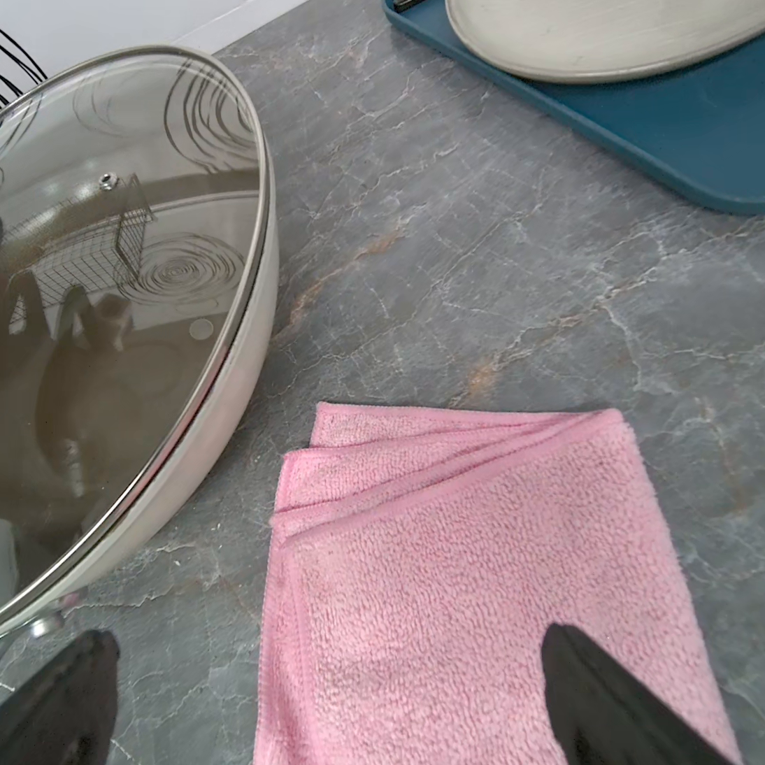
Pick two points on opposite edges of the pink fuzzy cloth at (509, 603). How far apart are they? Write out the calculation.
True size ≈ 16.0 cm
Edges: (263, 603), (691, 603)
Apparent size = 691 - 263 = 428 px
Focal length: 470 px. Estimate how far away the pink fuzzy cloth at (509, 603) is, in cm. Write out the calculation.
Distance = focal length · true size / apparent size = 470 · 16.0 / 428 = 17.6 cm
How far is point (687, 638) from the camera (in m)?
0.15
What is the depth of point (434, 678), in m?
0.17
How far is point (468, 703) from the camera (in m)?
0.17
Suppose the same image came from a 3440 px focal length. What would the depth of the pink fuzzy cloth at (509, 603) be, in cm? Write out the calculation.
Distance = focal length · true size / apparent size = 3440 · 16.0 / 428 = 128.6 cm
